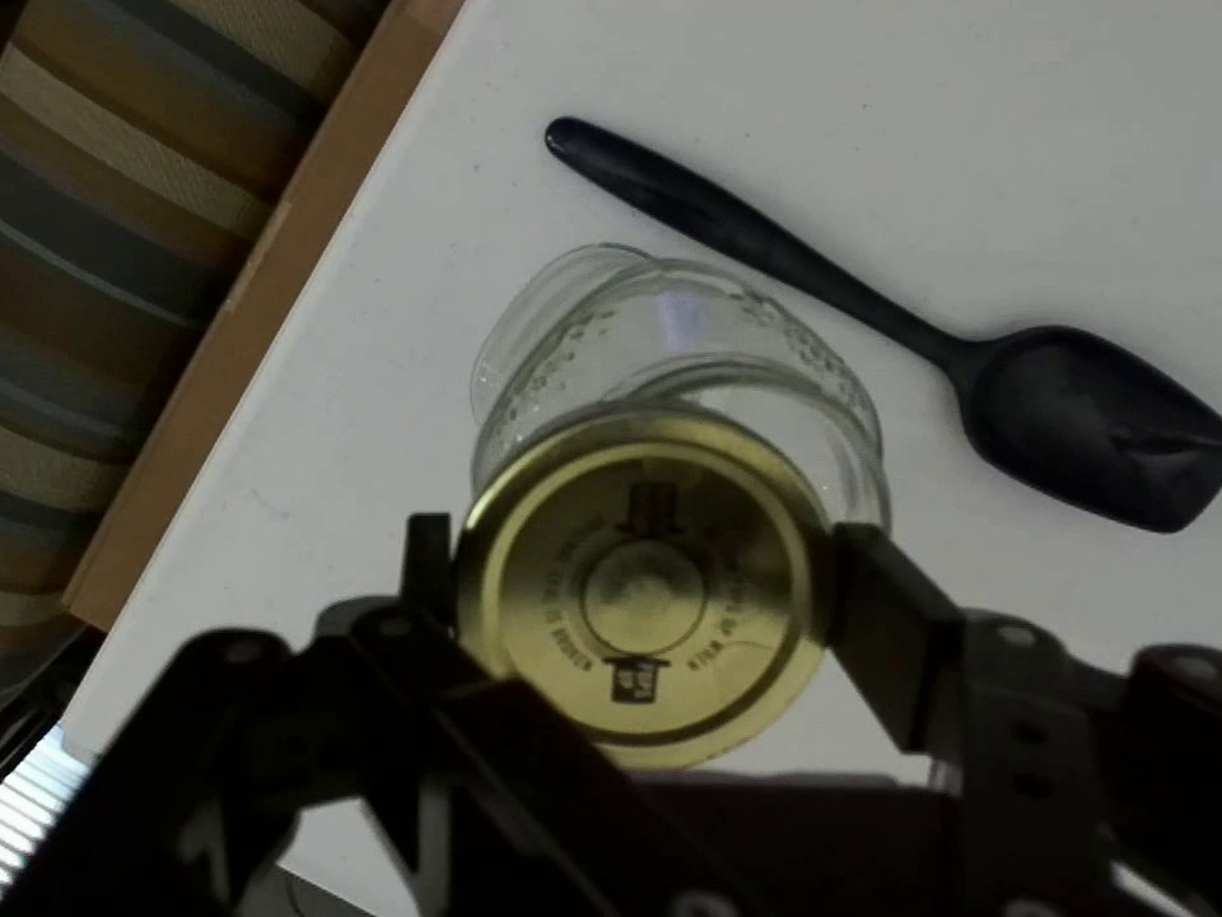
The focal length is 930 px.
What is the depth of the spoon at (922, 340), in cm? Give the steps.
True size ≈ 24.6 cm
Edges: (556, 157), (1220, 489)
Size in pixels = √((1220 - 556)² + (489 - 157)²) = 742 px
Depth = focal length · true size / size in pixels = 930 · 24.6 / 742 = 30.8 cm
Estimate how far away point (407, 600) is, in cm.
13.0
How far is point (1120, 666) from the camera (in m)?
0.36
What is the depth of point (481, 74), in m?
0.31
